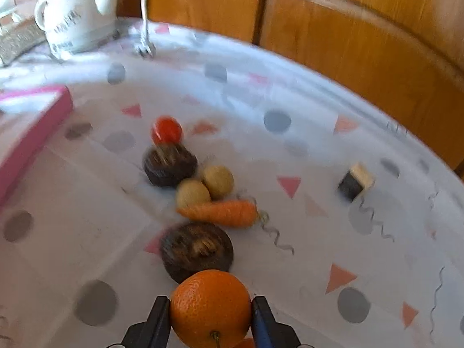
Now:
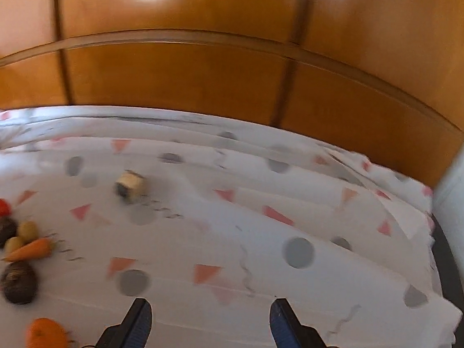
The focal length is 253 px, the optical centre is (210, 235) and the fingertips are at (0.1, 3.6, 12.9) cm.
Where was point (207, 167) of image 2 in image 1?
[420, 195]
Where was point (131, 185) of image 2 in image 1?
[366, 184]
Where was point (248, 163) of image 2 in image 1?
[451, 210]
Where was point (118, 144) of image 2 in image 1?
[339, 123]
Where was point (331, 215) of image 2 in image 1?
out of view
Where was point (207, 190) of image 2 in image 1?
[417, 221]
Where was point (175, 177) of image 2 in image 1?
[392, 191]
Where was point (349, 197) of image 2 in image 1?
out of view
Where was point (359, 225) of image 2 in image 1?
out of view
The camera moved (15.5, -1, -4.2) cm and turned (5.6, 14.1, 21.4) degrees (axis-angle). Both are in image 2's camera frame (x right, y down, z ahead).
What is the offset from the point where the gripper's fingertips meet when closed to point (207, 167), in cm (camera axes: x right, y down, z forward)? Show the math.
Match in image 1: (420, 195)
Lens distortion: too large to triangulate
Depth by eye ~ 30.8 cm
Right of the camera ~ -0.3 cm
Down from the camera ~ -8.6 cm
Offset = (right, down, depth) - fingertips = (-0.3, -8.6, 30.8) - (0.1, 3.6, 12.9) = (-0.4, -12.2, 17.9) cm
Would closing now pinch that exact spot? no
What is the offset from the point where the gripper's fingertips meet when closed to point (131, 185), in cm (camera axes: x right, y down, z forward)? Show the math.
Match in image 1: (366, 184)
Lens distortion: too large to triangulate
Depth by eye ~ 27.0 cm
Right of the camera ~ -8.8 cm
Down from the camera ~ -5.6 cm
Offset = (right, down, depth) - fingertips = (-8.8, -5.6, 27.0) - (0.1, 3.6, 12.9) = (-8.9, -9.2, 14.1) cm
Would closing now pinch that exact spot? no
